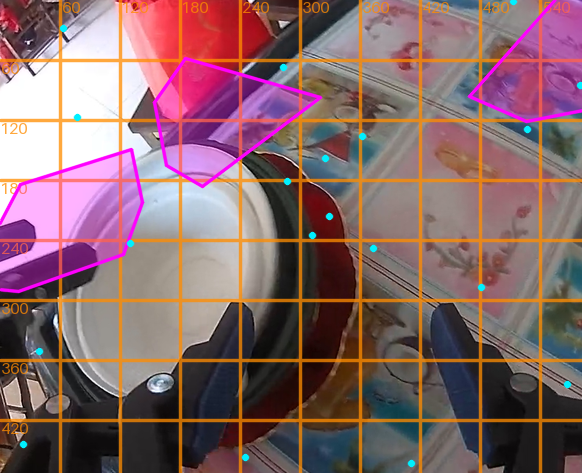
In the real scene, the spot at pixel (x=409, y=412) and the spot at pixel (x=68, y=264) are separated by 19.9 cm, point to point.
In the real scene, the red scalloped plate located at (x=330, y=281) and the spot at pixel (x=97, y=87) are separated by 207.8 cm, point to point.
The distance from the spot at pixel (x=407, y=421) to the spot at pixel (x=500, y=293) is 10.2 cm.
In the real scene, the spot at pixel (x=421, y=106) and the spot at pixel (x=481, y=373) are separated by 26.4 cm, point to point.
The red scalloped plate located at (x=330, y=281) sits 19.8 cm from the camera.
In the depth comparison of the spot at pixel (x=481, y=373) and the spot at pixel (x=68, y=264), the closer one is the spot at pixel (x=481, y=373).
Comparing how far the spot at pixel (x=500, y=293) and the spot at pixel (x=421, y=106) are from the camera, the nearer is the spot at pixel (x=500, y=293).
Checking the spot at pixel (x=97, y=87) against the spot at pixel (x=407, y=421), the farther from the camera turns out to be the spot at pixel (x=97, y=87).
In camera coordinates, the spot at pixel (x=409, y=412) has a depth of 20.2 cm.
